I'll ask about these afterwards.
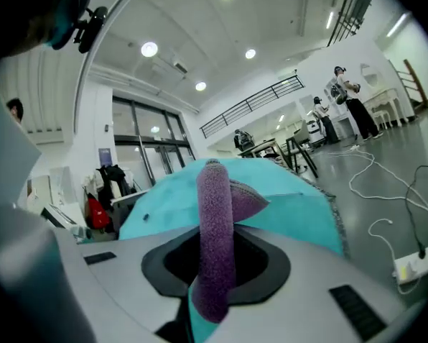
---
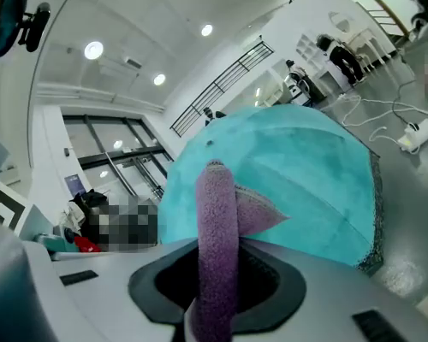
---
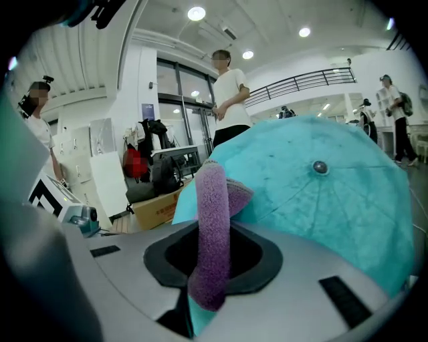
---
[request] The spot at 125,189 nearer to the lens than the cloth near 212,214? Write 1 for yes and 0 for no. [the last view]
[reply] 0
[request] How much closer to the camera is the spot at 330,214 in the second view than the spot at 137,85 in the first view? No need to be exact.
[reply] 9 feet.
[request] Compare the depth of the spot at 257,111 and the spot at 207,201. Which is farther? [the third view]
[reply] The spot at 257,111.
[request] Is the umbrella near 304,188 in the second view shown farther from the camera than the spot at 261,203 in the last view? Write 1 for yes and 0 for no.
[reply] 1
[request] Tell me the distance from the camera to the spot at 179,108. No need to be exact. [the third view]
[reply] 9 feet.
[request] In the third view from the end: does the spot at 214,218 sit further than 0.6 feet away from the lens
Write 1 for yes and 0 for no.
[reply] 0
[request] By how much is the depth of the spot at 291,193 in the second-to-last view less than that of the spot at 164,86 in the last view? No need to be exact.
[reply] 7 feet.
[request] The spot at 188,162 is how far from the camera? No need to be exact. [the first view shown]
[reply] 16 feet.
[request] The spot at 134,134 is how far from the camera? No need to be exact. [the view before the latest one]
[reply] 15 feet.
